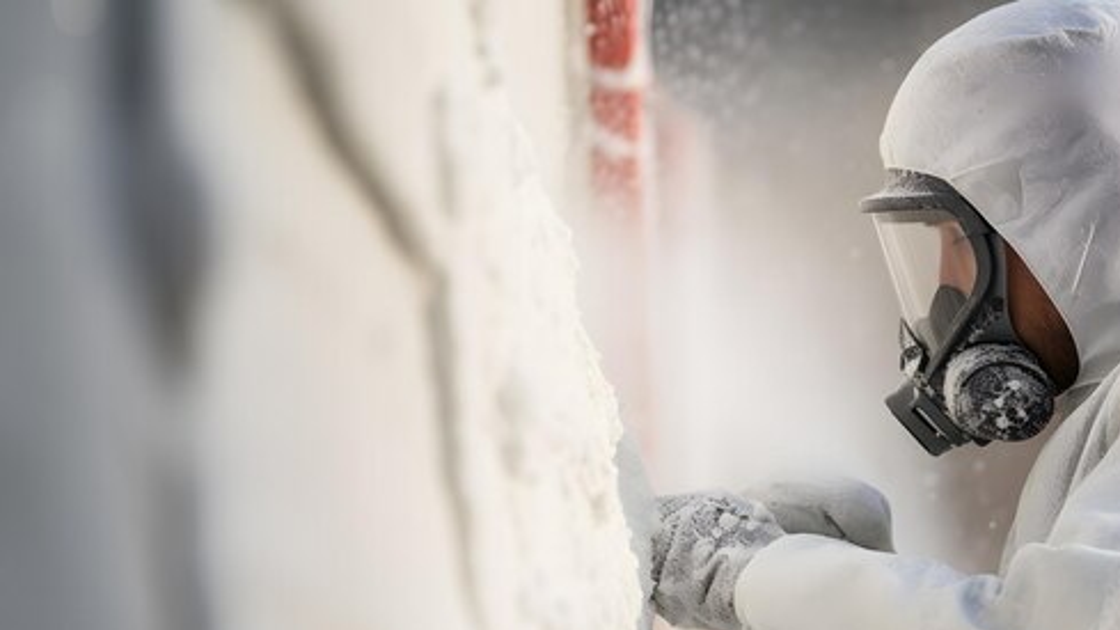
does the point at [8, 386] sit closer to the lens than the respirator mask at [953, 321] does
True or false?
true
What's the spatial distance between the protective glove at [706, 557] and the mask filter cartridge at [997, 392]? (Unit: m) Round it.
0.28 metres
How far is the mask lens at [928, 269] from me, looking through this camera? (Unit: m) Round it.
1.94 metres
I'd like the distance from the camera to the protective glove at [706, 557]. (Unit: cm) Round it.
173 centimetres
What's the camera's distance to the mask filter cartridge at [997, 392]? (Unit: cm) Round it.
189 centimetres
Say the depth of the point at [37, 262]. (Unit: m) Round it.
1.11 metres
